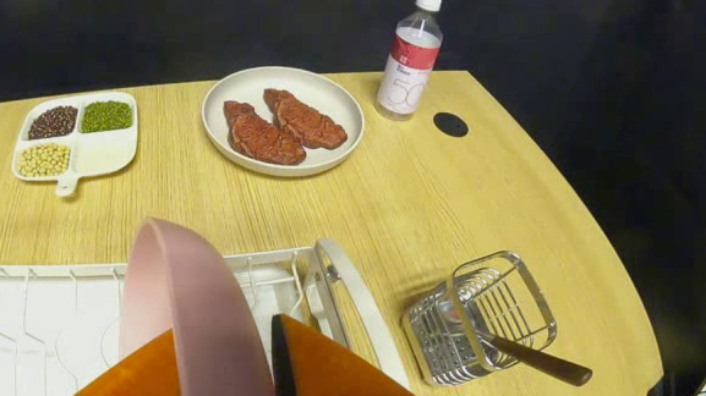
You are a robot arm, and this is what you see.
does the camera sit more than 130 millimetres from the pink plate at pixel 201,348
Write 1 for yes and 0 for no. 0
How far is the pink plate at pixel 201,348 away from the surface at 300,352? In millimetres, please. 35 millimetres
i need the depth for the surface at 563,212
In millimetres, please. 504 millimetres
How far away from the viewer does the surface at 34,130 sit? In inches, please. 14.7 inches
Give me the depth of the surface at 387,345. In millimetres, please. 198 millimetres
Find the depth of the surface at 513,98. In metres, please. 0.880 metres
